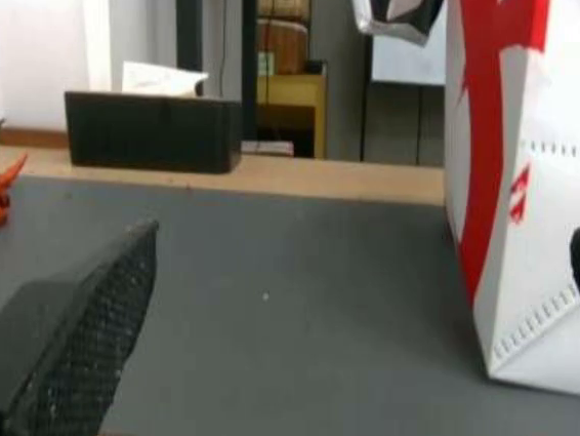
[request] Does the spot at pixel 41,401 or the spot at pixel 398,426 sit farther from the camera?
[reply] The more distant is the spot at pixel 398,426.
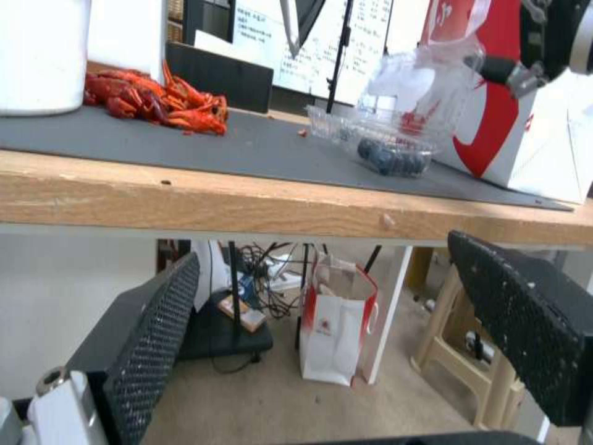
[request] Does the spot at pixel 538,228 or the spot at pixel 101,415 sit farther from the camera?
[reply] The more distant is the spot at pixel 538,228.
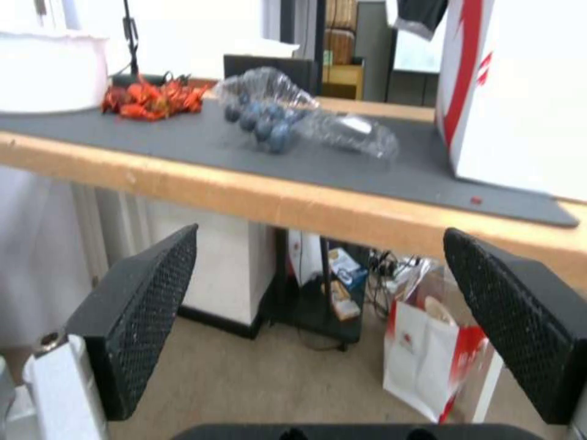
[request] Does the spot at pixel 446,287 or the spot at pixel 552,51 sit farther from the camera?
[reply] The more distant is the spot at pixel 446,287.
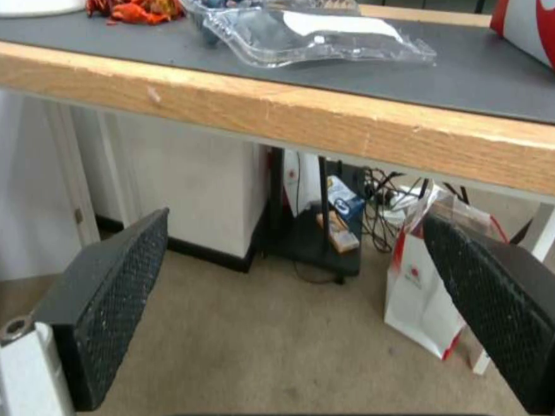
[request] Does the spot at pixel 230,344 or the spot at pixel 351,31 sit farther from the camera?
[reply] The more distant is the spot at pixel 230,344.
